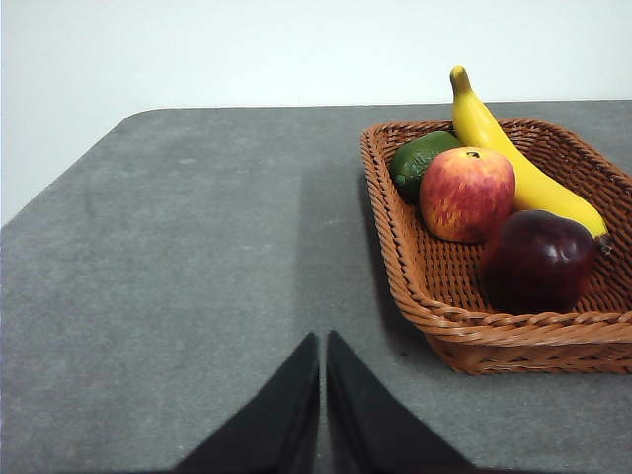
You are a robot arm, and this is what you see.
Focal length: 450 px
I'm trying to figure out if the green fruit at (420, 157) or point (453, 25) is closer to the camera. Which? green fruit at (420, 157)
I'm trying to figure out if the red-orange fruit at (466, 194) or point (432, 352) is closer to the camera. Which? point (432, 352)
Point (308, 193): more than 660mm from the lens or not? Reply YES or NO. NO.
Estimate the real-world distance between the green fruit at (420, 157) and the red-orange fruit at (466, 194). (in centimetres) 7.7
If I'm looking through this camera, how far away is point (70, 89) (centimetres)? 67.7
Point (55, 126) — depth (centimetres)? 70.7
